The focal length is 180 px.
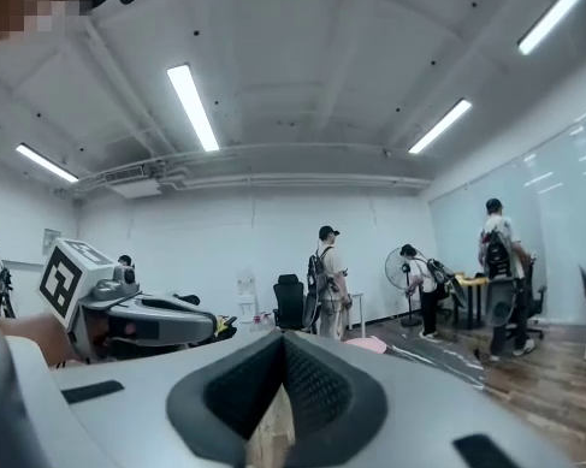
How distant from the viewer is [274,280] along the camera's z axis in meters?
3.022

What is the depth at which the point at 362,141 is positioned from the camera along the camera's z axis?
140.01 inches

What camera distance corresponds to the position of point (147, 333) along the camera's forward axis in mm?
118

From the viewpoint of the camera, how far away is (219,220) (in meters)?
3.177

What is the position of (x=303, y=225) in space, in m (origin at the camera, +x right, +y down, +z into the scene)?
(0.200, -0.156, 3.323)

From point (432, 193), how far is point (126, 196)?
6291mm

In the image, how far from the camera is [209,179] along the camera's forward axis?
2.785 m

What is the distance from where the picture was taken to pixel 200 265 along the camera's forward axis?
293.1 centimetres

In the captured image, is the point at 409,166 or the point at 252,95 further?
the point at 409,166

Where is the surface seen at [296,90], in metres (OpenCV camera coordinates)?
(0.075, -2.157, 2.362)

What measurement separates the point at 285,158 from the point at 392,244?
2.710 metres

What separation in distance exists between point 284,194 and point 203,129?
1909 millimetres

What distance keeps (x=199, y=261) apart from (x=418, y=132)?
4.812 meters

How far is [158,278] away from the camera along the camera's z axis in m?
2.762

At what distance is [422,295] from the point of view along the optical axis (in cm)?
224.2

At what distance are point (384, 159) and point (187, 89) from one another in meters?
3.790

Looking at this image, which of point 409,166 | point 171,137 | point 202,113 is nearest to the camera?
point 202,113

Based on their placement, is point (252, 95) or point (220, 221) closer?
point (252, 95)

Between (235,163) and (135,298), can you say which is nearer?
(135,298)

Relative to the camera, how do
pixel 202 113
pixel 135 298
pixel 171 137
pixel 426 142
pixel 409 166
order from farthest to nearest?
pixel 409 166 > pixel 171 137 > pixel 426 142 > pixel 202 113 > pixel 135 298

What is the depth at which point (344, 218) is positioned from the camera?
3.435 meters

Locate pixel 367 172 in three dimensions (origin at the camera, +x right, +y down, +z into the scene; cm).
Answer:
(152.9, -126.5, 352.6)

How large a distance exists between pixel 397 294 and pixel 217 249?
11.519 ft
